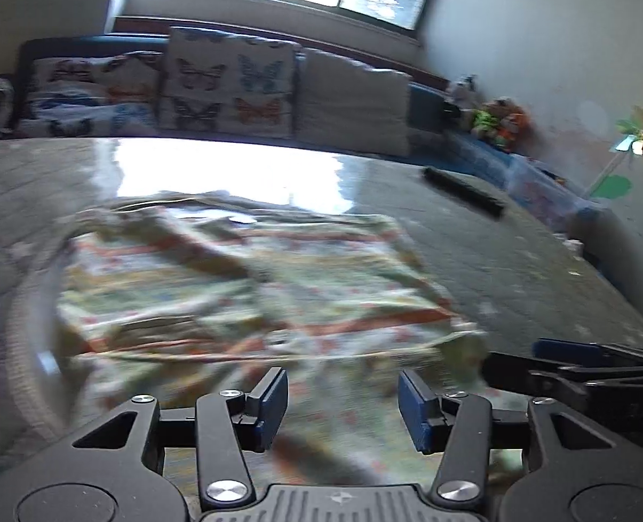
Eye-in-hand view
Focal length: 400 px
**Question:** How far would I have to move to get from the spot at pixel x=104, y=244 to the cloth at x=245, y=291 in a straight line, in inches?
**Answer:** 5.2 inches

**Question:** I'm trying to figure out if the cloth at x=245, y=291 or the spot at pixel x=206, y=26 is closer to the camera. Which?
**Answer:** The cloth at x=245, y=291

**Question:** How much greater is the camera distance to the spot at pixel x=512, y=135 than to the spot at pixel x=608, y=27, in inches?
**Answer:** 23.2 inches

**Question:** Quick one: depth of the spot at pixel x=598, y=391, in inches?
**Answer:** 4.6 inches

